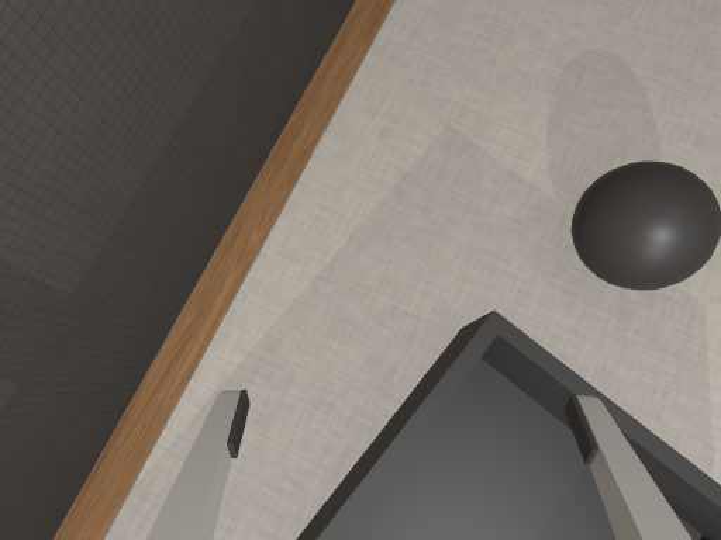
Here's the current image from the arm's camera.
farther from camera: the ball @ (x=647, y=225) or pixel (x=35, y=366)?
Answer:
pixel (x=35, y=366)
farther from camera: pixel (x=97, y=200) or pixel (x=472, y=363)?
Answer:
pixel (x=97, y=200)
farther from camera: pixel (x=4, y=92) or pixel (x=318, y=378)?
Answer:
pixel (x=4, y=92)
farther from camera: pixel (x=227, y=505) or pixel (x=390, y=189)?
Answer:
pixel (x=390, y=189)
